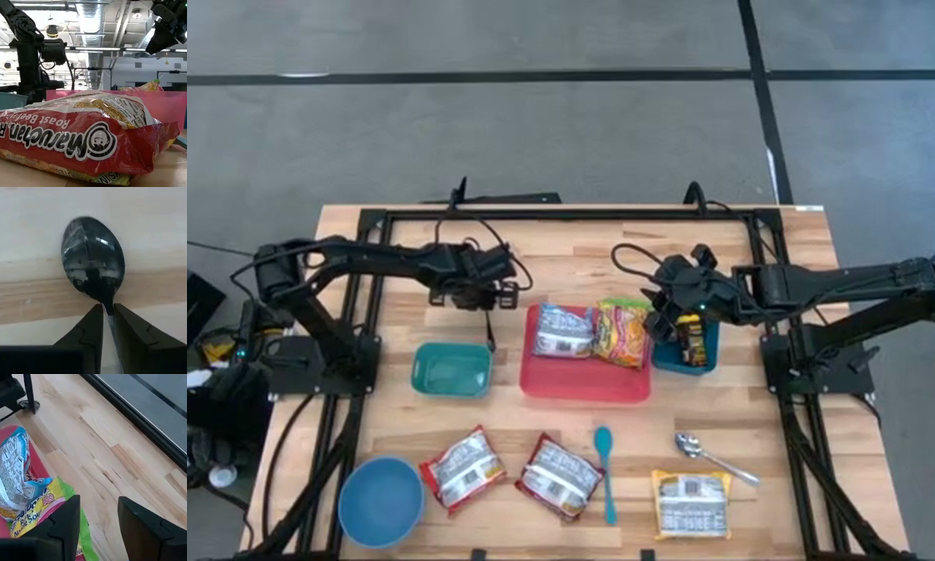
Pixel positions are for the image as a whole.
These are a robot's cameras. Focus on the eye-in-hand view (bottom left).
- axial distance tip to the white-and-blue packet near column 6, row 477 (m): 0.146
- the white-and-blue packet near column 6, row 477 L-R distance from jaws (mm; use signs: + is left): 123
